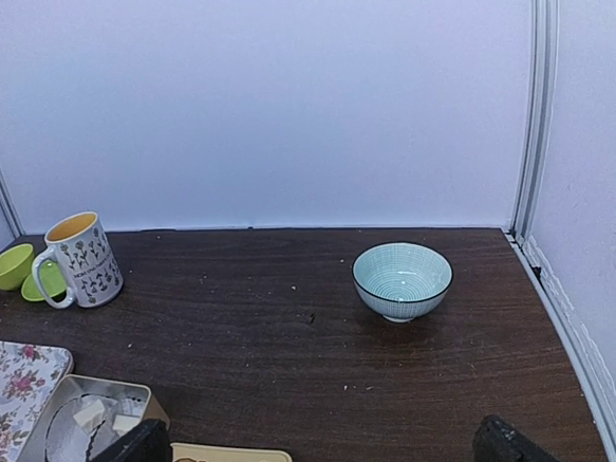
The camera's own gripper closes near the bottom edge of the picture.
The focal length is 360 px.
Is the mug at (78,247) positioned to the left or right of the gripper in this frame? left
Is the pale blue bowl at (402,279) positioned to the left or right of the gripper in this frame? right
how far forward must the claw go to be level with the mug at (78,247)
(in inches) approximately 12.2 in
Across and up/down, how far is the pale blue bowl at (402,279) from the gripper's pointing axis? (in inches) 4.0 in right; 4.5 in down
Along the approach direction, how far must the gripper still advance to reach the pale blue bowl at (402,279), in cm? approximately 31.1 cm
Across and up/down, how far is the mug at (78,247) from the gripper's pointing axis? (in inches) 12.5 in left; 2.8 in down
